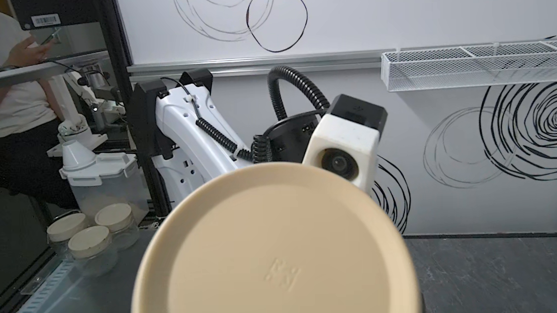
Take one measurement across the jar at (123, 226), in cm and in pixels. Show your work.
True size ~ 10.7 cm
Edges: (106, 206), (136, 241)
Size in the image = sqrt((136 - 106)**2 + (241 - 206)**2) = 46 px
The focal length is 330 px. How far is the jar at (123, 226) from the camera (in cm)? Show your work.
Depth = focal length * true size / size in the image = 330 * 10.7 / 46 = 76.8 cm
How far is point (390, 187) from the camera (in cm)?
81.6
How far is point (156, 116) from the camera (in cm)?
40.6
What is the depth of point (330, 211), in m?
0.11
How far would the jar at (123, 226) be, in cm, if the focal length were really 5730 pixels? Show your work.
Depth = focal length * true size / size in the image = 5730 * 10.7 / 46 = 1332.8 cm
